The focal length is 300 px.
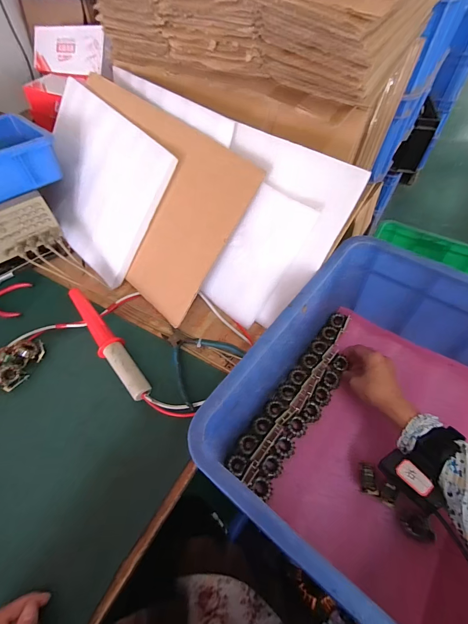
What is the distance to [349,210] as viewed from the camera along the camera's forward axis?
404 millimetres

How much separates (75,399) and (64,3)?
120.9cm

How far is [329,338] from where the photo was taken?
564 millimetres

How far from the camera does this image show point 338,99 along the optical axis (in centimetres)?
42.1

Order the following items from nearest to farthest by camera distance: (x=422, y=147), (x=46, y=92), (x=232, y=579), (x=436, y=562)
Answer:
1. (x=436, y=562)
2. (x=232, y=579)
3. (x=46, y=92)
4. (x=422, y=147)

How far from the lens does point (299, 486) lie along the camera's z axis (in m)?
0.431

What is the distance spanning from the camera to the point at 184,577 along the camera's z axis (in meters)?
0.451

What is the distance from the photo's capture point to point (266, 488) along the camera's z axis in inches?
16.75

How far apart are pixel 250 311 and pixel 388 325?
0.851 ft

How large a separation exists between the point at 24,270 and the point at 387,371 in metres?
0.689

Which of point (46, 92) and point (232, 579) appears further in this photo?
point (46, 92)

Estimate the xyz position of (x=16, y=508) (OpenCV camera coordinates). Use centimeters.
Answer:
(-27.1, 24.5, 37.3)

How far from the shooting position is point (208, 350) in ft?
1.645

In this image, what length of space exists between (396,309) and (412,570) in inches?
14.31

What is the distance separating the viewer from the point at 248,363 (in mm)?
356

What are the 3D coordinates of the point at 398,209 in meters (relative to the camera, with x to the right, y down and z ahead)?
(1.157, -0.717, 2.101)

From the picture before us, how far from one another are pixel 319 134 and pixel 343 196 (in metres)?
0.132

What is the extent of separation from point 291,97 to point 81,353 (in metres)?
0.511

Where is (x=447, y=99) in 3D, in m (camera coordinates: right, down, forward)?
(1.073, -1.071, 1.507)

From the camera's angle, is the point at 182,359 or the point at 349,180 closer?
the point at 349,180

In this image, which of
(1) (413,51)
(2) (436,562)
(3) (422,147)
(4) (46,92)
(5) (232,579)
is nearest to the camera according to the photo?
(2) (436,562)

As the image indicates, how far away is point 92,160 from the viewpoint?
58.5 cm
